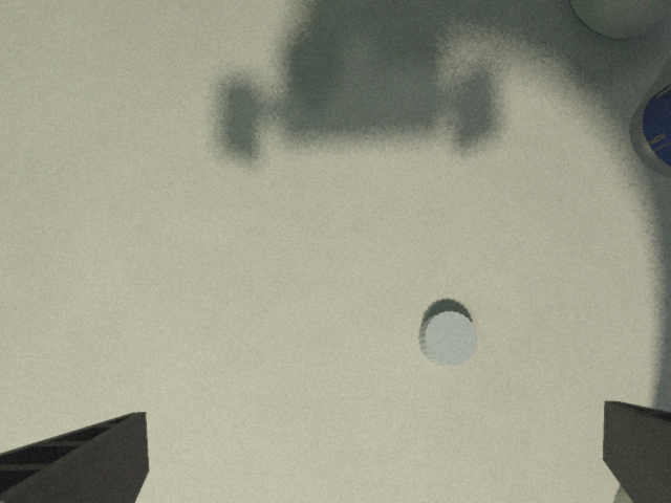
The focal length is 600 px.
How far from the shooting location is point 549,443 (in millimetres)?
382

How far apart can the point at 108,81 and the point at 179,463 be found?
0.249 meters

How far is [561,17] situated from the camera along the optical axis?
450 millimetres

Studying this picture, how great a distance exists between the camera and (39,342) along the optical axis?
357 millimetres

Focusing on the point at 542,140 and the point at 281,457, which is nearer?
the point at 281,457

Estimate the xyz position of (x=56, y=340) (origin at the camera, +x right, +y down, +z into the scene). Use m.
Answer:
(-0.168, 0.053, 0.358)

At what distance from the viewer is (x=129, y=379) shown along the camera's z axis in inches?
14.12

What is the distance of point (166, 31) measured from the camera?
408 mm

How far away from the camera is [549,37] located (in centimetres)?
44.6

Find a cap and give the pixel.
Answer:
[448, 339]

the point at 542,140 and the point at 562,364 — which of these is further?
the point at 542,140

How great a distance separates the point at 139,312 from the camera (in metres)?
0.367

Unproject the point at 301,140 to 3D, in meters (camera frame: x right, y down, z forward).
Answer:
(-0.023, -0.075, 0.404)

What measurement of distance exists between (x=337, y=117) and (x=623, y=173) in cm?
21.0

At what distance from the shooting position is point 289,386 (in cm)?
37.0

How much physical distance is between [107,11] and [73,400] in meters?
0.257

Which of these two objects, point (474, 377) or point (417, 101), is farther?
point (417, 101)

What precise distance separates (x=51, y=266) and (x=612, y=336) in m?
0.366
